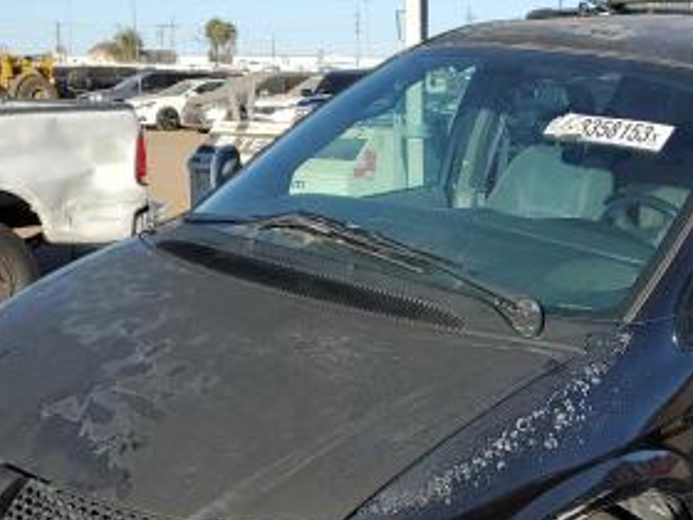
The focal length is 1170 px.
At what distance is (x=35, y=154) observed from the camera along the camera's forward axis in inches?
283

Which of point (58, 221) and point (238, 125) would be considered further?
point (238, 125)

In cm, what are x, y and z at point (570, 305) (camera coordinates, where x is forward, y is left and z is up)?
(285, -55, -11)

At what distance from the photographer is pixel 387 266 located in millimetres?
3099

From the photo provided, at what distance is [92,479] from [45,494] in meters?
0.13

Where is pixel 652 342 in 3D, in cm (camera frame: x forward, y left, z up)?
(274, -73, -20)

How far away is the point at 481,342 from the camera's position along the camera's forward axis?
8.93 feet

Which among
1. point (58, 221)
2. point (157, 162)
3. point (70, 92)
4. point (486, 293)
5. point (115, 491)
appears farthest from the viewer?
point (70, 92)

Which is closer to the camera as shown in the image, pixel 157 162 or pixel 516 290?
pixel 516 290

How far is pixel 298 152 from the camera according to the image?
398 centimetres

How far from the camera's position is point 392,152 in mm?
3975

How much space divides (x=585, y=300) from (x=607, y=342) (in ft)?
0.61

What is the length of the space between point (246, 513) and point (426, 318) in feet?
2.53

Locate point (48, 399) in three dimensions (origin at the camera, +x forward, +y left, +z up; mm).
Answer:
(2736, 665, -320)

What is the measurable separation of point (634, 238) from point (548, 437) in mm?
752

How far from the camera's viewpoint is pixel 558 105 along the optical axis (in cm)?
349

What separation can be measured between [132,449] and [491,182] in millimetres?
1469

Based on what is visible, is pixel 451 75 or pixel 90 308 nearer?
pixel 90 308

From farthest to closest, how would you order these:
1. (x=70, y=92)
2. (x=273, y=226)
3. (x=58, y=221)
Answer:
(x=70, y=92), (x=58, y=221), (x=273, y=226)

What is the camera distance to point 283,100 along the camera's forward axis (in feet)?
75.3

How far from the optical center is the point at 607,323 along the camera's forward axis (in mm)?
2768

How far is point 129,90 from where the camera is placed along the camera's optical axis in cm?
3387

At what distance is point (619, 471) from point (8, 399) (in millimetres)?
1411
